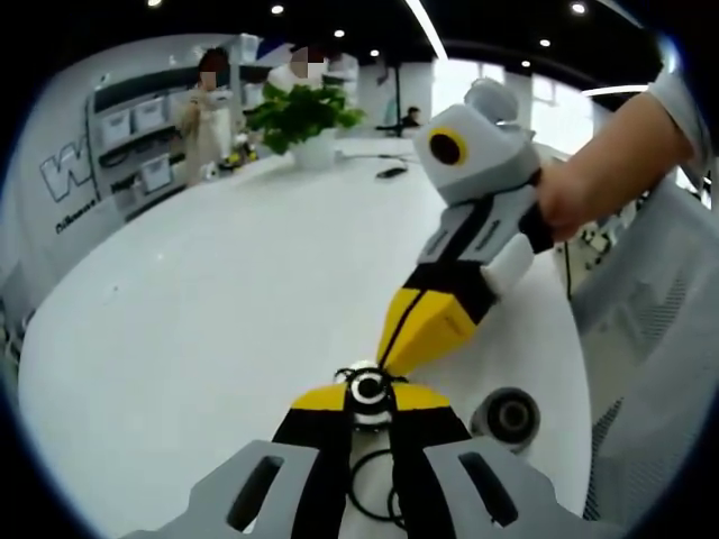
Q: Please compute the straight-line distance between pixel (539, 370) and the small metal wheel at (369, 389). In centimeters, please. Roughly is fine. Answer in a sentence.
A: Measured point to point, pixel (539, 370) and the small metal wheel at (369, 389) are 13 cm apart.
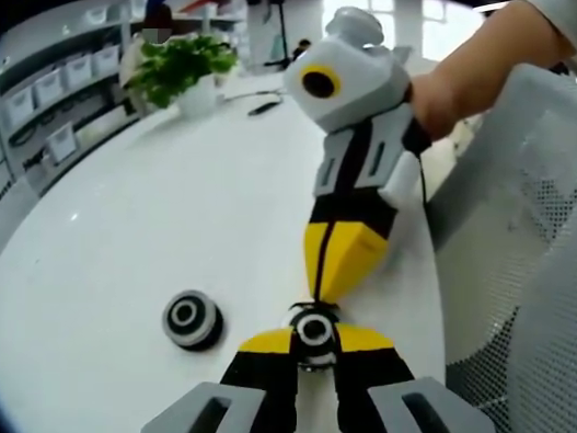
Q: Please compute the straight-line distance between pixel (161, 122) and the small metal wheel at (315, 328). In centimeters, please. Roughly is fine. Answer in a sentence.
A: Measured point to point, pixel (161, 122) and the small metal wheel at (315, 328) are 91 cm apart.
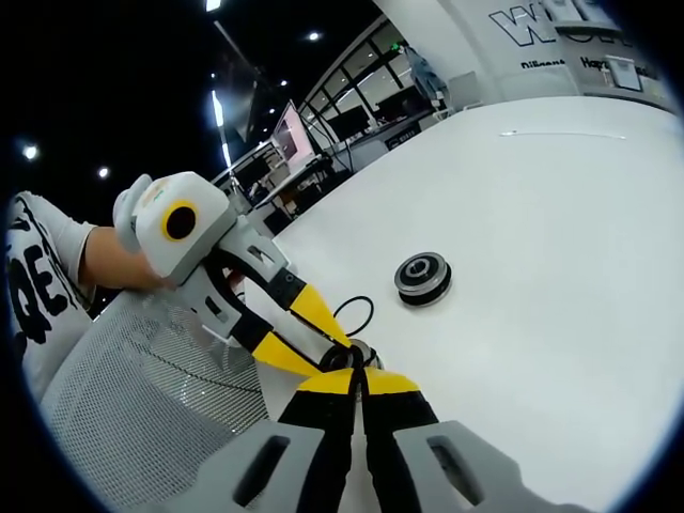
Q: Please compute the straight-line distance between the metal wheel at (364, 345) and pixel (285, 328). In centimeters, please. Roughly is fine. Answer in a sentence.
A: Measured point to point, the metal wheel at (364, 345) and pixel (285, 328) are 13 cm apart.
